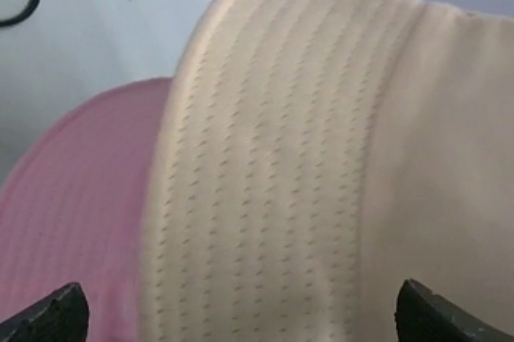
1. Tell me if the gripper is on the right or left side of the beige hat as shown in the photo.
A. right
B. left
B. left
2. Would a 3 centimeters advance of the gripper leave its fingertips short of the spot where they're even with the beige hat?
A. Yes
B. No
A. Yes
